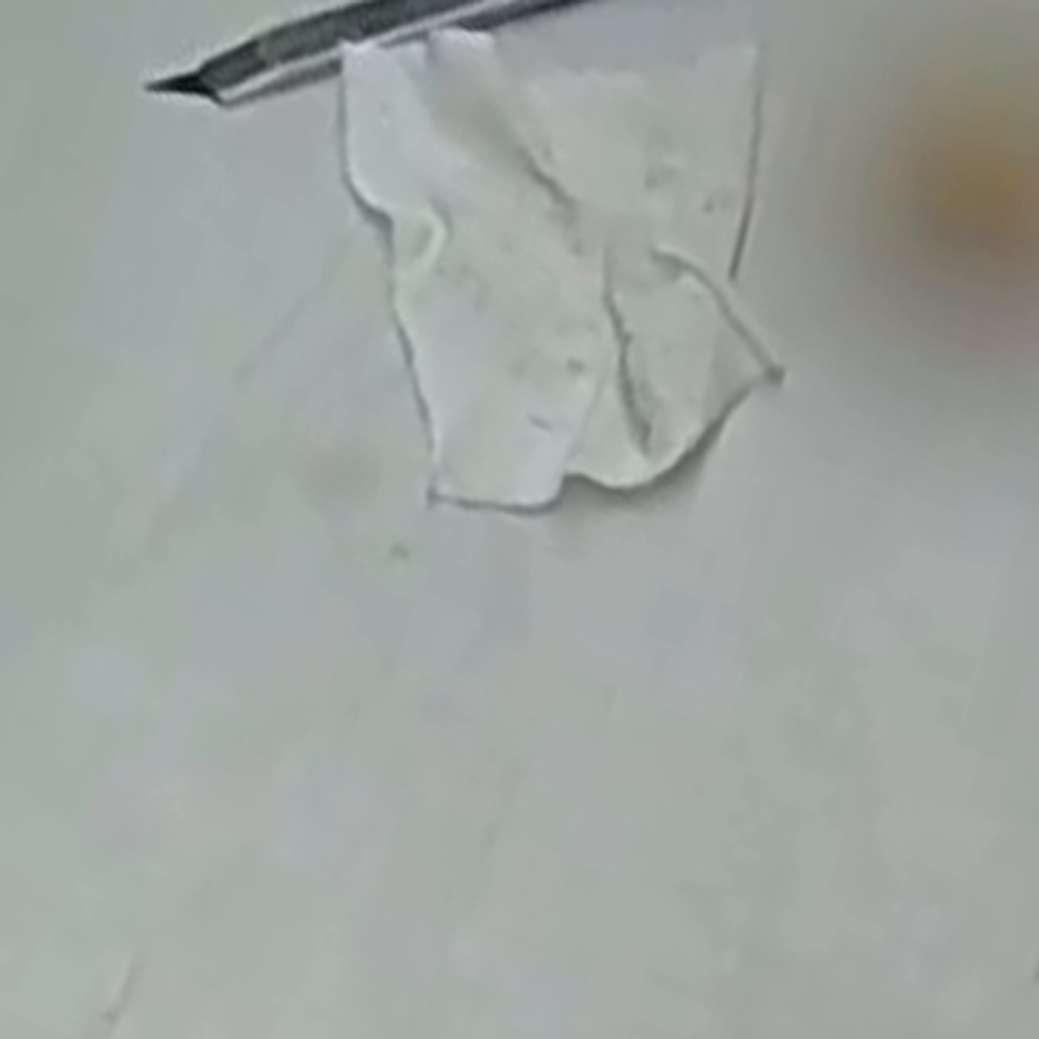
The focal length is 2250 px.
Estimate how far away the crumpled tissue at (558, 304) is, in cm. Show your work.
Edges: (489, 38), (489, 510)
True size ≈ 8.0 cm
Size in the image = 510 - 38 = 472 px
Depth = focal length × true size / size in the image = 2250 × 8.0 / 472 = 38.1 cm
